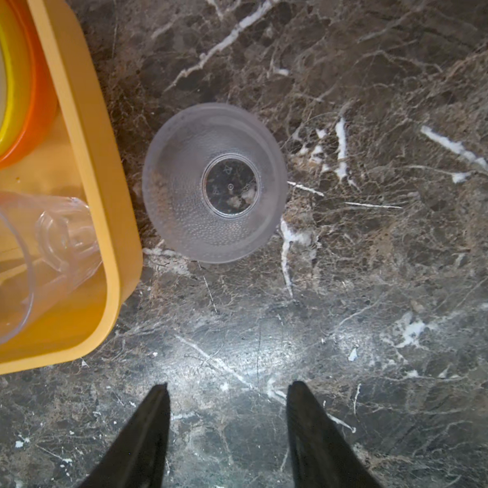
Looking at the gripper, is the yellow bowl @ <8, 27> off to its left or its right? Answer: Left
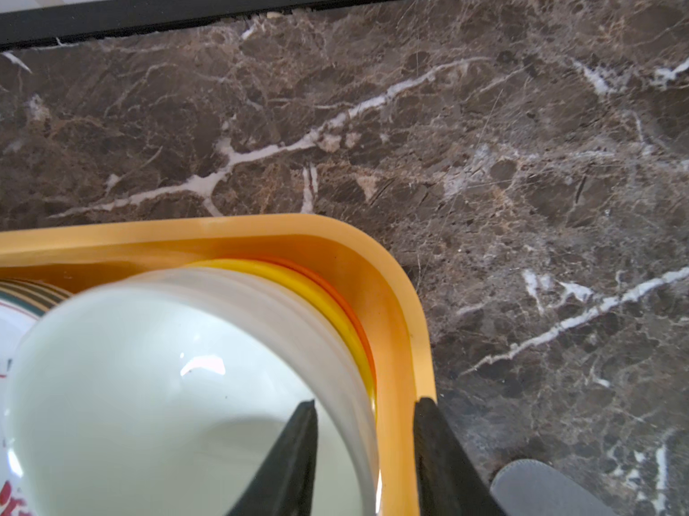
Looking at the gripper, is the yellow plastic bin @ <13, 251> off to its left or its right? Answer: Left
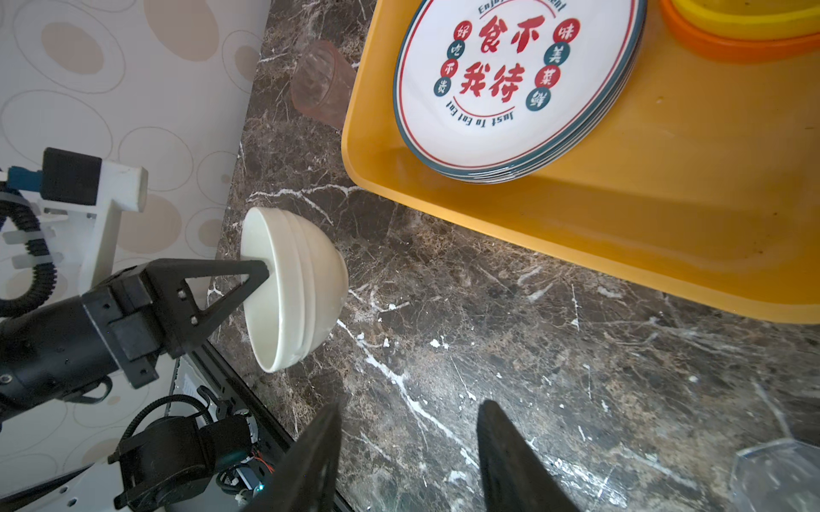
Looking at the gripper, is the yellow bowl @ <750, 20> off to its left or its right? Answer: Right
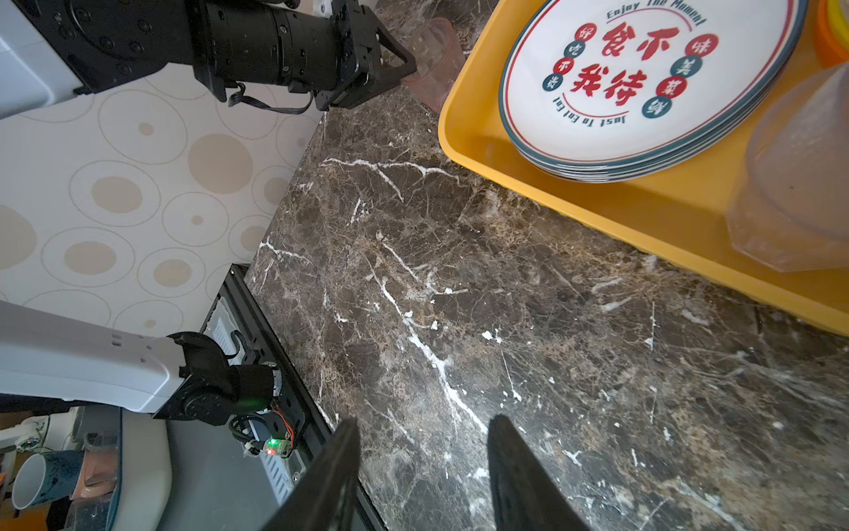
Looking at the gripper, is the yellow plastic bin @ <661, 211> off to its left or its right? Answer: Right
